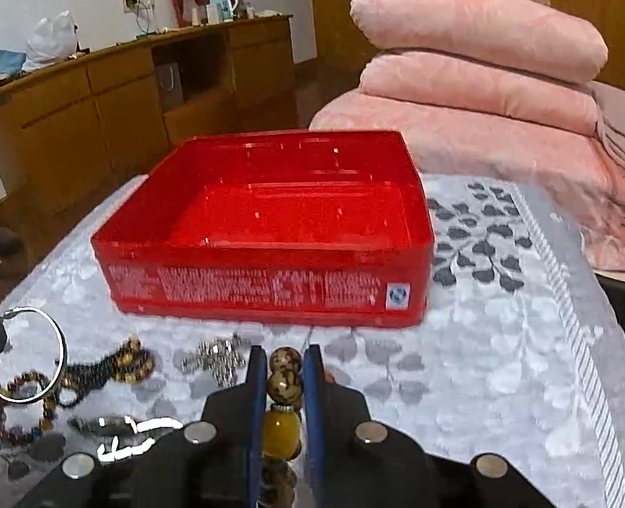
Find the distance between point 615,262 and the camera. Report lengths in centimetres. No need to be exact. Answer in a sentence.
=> Point 615,262 appears at a camera distance of 64 centimetres.
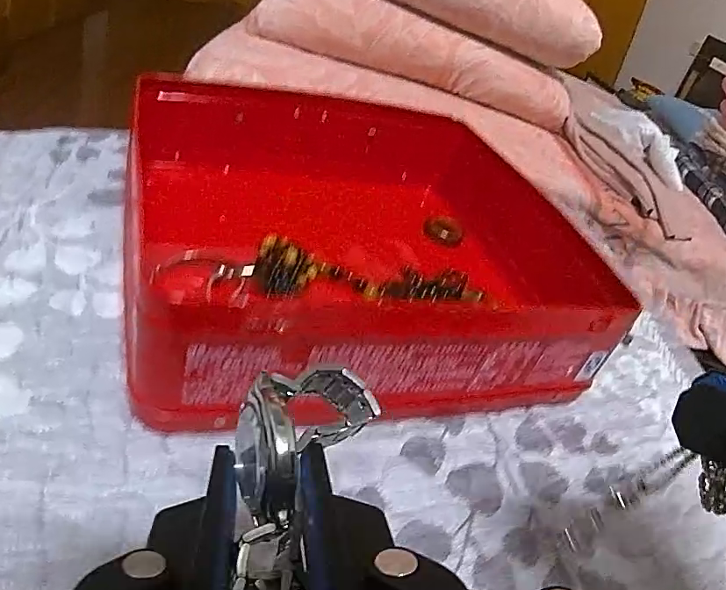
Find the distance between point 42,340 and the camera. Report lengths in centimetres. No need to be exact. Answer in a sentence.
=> Point 42,340 appears at a camera distance of 20 centimetres.
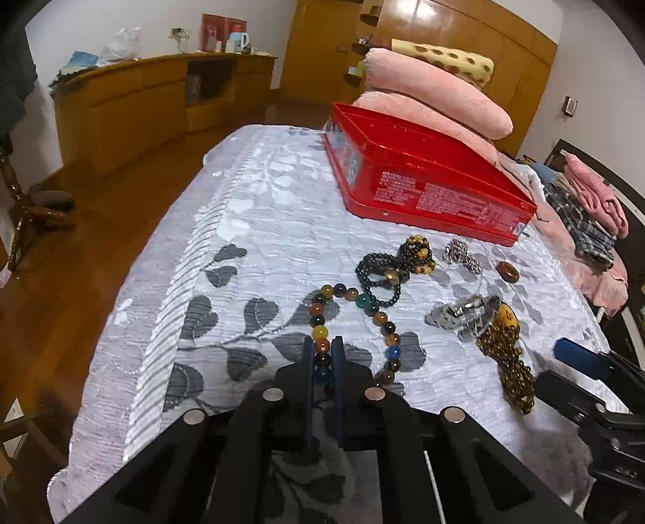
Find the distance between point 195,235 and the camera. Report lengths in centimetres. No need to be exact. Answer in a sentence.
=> Point 195,235 appears at a camera distance of 17 centimetres.
